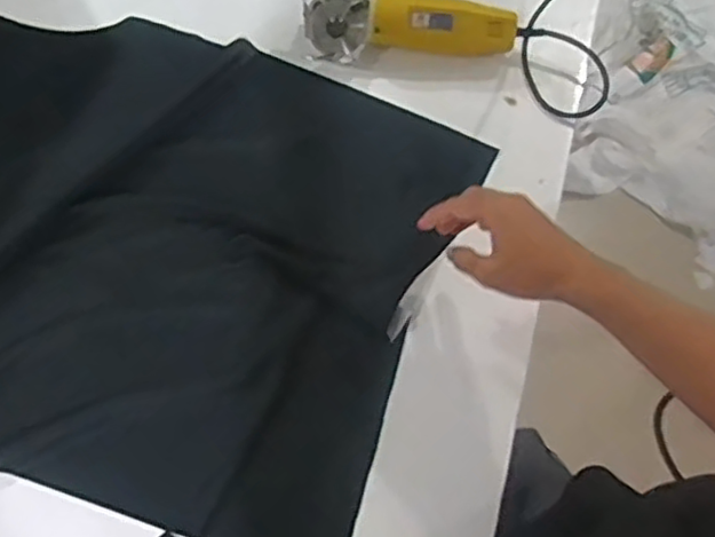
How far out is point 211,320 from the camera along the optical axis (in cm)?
73.7

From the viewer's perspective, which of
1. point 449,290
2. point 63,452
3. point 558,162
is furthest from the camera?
point 558,162

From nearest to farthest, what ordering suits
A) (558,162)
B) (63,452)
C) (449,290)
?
(63,452), (449,290), (558,162)

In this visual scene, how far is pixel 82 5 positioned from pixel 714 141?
1.46 meters

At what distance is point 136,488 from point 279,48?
1.674 ft

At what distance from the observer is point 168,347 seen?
0.72 m

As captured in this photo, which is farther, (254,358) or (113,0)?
(113,0)

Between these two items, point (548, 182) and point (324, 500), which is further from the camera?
point (548, 182)

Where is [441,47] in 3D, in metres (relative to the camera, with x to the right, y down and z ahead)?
(0.093, -0.256, 0.841)

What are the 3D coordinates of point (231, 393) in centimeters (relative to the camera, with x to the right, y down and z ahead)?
(-12.3, 11.7, 71.1)

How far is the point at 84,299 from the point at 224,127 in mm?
244

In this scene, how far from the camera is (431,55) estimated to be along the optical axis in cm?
84.5

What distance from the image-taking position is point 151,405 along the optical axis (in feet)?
2.29

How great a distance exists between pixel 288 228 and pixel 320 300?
0.09 m

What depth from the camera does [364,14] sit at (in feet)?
2.72

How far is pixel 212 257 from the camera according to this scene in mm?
766

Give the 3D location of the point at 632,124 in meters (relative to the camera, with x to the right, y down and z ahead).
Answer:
(0.618, -0.336, 1.732)

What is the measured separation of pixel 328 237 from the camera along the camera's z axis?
77.1cm

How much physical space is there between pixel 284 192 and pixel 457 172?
0.19 meters

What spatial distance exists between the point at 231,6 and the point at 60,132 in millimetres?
262

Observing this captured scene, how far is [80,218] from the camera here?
77.6 centimetres

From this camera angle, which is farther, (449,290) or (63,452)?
(449,290)

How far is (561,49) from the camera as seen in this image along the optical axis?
0.85 meters
